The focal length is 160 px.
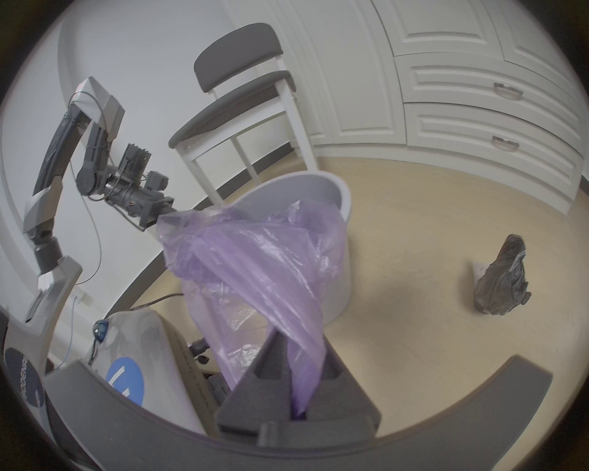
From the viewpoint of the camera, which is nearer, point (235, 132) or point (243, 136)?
point (235, 132)

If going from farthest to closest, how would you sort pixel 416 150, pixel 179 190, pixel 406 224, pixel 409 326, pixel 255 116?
pixel 179 190 → pixel 416 150 → pixel 406 224 → pixel 255 116 → pixel 409 326

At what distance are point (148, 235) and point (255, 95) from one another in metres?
0.841

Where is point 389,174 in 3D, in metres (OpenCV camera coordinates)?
(0.393, -0.253, 0.579)

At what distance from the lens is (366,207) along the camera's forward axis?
1.634 feet

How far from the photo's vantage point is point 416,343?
206 millimetres

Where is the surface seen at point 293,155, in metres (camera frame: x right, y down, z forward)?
(-0.009, -0.660, 1.223)

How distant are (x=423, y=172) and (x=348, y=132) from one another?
41.7 cm

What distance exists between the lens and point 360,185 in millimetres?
597

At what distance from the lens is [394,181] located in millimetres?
536

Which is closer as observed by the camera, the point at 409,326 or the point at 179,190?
the point at 409,326

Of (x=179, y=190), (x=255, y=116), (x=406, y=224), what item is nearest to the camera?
(x=255, y=116)

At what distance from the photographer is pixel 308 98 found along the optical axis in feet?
2.277

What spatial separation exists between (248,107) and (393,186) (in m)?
0.539

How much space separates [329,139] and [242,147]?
64.3 cm

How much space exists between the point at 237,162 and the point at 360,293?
1178mm

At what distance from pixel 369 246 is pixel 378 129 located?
1.875 feet

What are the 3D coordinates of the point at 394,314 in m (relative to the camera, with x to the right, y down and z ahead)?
(0.193, 0.152, 0.260)

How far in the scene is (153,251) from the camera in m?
0.687

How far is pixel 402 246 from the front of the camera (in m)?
0.351

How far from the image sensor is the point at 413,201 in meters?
0.434

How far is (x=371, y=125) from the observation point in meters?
0.594

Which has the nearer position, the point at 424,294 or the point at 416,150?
the point at 424,294
